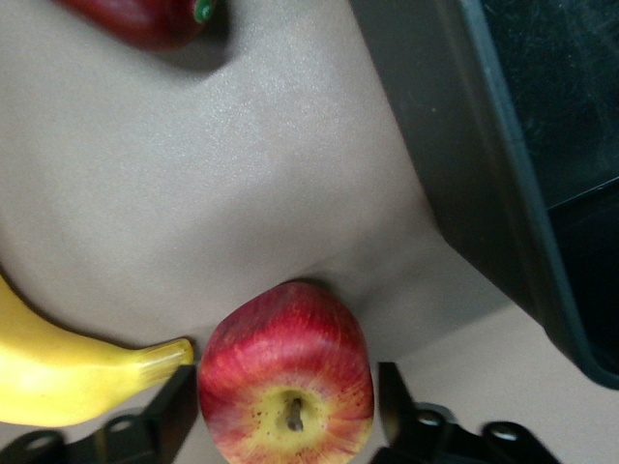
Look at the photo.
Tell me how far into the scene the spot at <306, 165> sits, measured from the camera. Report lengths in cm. 17.1 centimeters.
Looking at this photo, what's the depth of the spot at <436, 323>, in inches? 7.4 inches.
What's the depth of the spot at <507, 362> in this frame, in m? 0.194 meters.
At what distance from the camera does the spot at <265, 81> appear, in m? 0.163 meters.
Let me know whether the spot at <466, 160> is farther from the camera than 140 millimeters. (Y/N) N.
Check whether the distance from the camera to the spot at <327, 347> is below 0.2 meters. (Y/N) Y.
